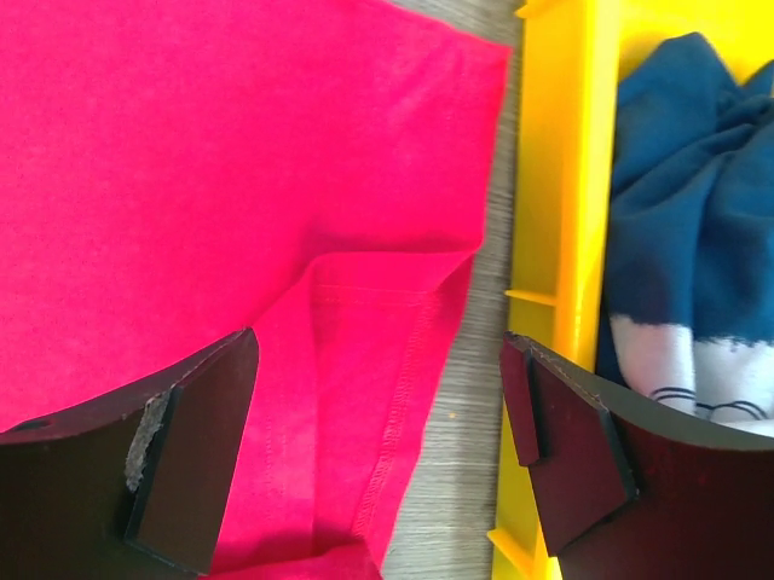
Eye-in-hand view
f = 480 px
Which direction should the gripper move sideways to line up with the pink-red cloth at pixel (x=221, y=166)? left
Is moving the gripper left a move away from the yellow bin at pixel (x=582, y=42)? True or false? True.
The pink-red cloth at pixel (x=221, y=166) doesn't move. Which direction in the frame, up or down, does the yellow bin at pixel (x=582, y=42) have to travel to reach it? down
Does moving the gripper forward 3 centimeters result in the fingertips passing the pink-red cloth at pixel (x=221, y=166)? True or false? False.
